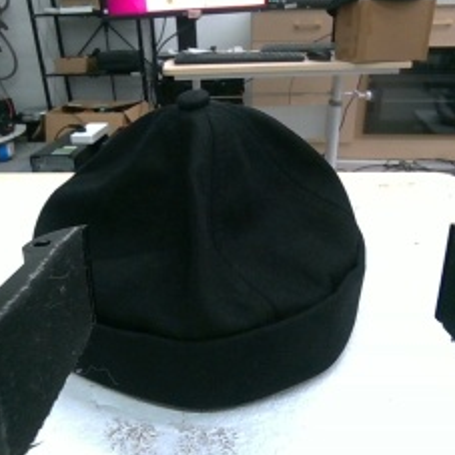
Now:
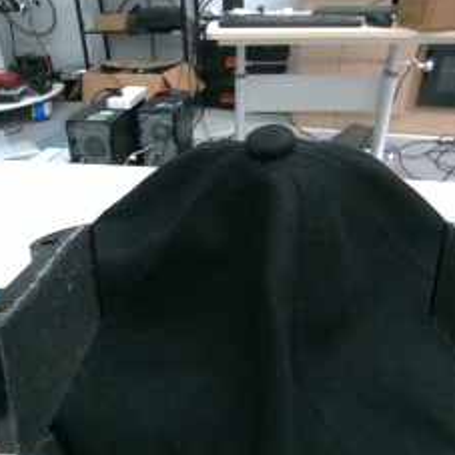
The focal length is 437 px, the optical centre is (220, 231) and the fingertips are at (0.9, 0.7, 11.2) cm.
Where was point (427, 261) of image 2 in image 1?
[312, 185]
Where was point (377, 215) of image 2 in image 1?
[271, 150]
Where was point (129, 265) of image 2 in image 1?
[100, 191]
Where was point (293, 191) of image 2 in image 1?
[207, 125]
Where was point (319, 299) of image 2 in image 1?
[229, 196]
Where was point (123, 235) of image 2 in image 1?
[94, 177]
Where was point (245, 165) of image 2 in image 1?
[176, 114]
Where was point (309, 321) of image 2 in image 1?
[223, 211]
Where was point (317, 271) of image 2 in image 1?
[227, 177]
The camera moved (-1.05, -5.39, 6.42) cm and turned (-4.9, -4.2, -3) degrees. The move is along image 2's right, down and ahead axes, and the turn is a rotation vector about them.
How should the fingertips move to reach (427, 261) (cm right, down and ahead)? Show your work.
In image 1: (312, 185)
Lens distortion: small
Corrected for the turn = (312, 185) rotated by (4.9, 4.2, 3) degrees = (351, 151)
Disparity in y = 151 - 261 = -110 px
Pixels from centre = 151 - 231 = -80 px
Depth = (focal length * move down - pixels from centre * move ahead) / disparity = (437 * (-5.39) - (-80) * 6.42) / (-110) = (-2355.43 - (-513.6)) / (-110) = -1841.83 / (-110) = 16.7 cm
Right of the camera = (x - centre x) * depth / focal length = (427 - 220) * 16.7 / 437 = 7.9 cm
Down from the camera = (y - centre y) * depth / focal length = (261 - 231) * 16.7 / 437 = 1.1 cm
Offset = (right, down, depth) - fingertips = (7.9, 1.1, 16.7) - (0.9, 0.7, 11.2) = (7.0, 0.4, 5.5) cm
Between the fingers? no
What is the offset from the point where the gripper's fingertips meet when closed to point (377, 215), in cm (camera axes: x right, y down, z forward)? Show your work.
In image 1: (271, 150)
Lens distortion: small
Corrected for the turn = (271, 150) rotated by (4.9, 4.2, 3) degrees = (310, 113)
Disparity in y = 113 - 215 = -102 px
Pixels from centre = 113 - 231 = -118 px
Depth = (focal length * move down - pixels from centre * move ahead) / disparity = (437 * (-5.39) - (-118) * 6.42) / (-102) = (-2355.43 - (-757.56)) / (-102) = -1597.87 / (-102) = 15.7 cm
Right of the camera = (x - centre x) * depth / focal length = (377 - 220) * 15.7 / 437 = 5.6 cm
Down from the camera = (y - centre y) * depth / focal length = (215 - 231) * 15.7 / 437 = -0.6 cm
Offset = (right, down, depth) - fingertips = (5.6, -0.6, 15.7) - (0.9, 0.7, 11.2) = (4.7, -1.3, 4.5) cm
Between the fingers? no
